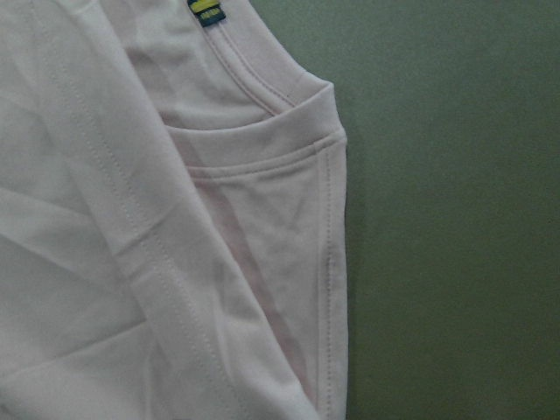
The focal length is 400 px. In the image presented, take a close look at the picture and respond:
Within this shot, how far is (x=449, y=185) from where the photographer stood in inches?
6.38

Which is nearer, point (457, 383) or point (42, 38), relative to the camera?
point (457, 383)

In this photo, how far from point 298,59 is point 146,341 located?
0.134 m

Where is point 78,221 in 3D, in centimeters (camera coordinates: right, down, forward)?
(-8.7, 0.6, 17.3)

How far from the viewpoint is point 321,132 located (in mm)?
164

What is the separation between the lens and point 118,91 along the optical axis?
16.9 centimetres

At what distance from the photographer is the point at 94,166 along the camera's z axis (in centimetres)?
17.0

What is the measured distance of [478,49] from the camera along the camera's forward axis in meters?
0.165

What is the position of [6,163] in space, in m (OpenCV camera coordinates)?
(-0.121, -0.020, 0.178)

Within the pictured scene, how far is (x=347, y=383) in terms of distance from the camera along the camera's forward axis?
0.525 ft

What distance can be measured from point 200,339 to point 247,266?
3.5 cm

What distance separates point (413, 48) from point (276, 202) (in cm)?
8.5

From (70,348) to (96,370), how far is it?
0.015 meters

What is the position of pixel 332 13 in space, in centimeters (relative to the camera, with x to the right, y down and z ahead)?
(2.2, -8.3, 17.2)

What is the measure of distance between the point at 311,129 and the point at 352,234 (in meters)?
0.046

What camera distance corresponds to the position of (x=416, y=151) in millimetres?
164

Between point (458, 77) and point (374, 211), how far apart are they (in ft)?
0.211

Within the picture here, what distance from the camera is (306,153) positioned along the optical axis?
167 millimetres

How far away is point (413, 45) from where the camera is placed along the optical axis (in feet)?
0.550
